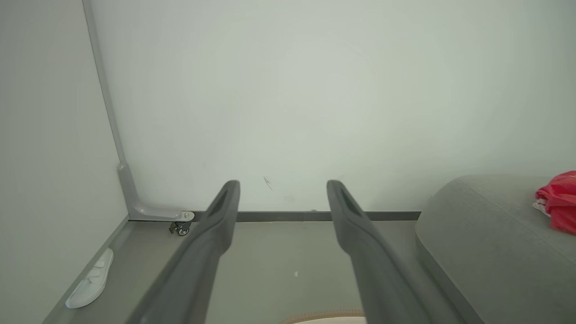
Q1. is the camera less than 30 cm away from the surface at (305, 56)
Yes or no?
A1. No.

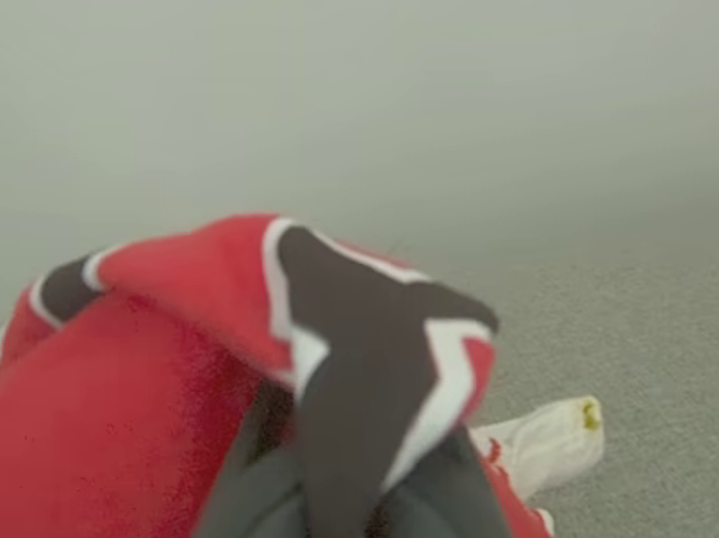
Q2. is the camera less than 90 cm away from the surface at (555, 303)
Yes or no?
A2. Yes.

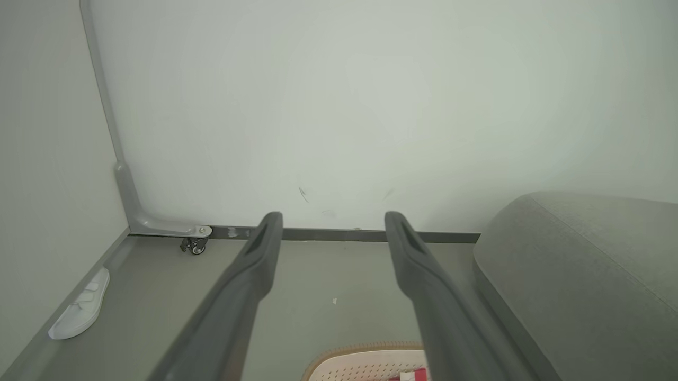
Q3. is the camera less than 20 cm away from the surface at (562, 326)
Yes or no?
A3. No.

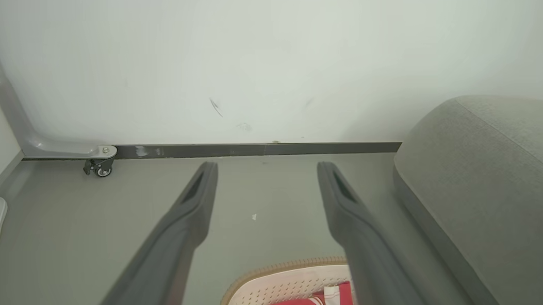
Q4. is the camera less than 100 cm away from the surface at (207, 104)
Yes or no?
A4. Yes.

